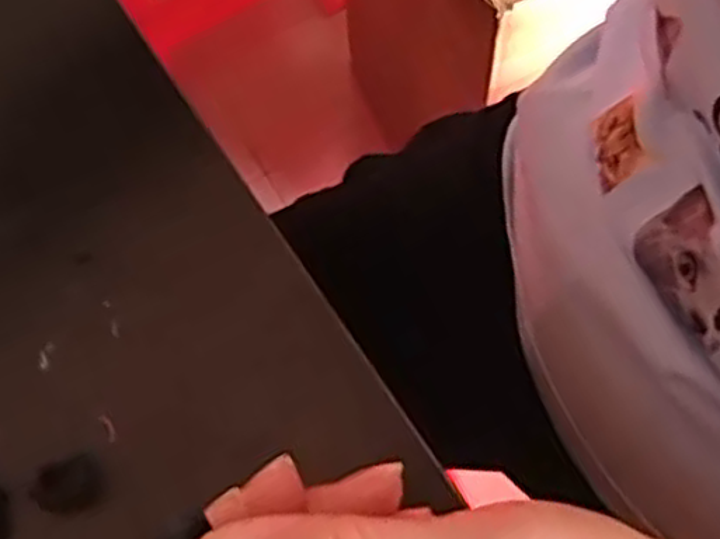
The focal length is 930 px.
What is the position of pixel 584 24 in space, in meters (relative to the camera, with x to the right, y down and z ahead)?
(0.167, -0.182, 0.672)

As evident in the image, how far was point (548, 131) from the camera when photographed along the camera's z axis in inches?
15.78

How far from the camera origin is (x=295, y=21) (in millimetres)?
1161

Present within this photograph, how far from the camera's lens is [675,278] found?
317mm

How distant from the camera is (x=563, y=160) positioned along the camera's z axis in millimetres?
385

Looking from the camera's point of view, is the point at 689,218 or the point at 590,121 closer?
the point at 689,218

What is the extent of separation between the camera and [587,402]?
1.245 feet

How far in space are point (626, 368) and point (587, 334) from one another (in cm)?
2.2

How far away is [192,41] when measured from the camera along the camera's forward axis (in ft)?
3.64

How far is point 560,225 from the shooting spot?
0.38m

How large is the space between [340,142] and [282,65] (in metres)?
0.12

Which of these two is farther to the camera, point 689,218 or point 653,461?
point 653,461

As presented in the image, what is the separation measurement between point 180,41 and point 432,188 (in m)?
0.67

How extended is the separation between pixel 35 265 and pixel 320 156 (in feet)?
3.00

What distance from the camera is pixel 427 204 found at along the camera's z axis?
518 mm

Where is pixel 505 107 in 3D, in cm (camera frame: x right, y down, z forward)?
(8.5, -9.5, 53.3)

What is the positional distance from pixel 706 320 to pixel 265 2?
3.039ft

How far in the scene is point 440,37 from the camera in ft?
2.48

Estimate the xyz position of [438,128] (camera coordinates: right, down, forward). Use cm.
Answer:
(4.6, -8.3, 54.1)

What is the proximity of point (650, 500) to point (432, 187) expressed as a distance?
21.8 centimetres
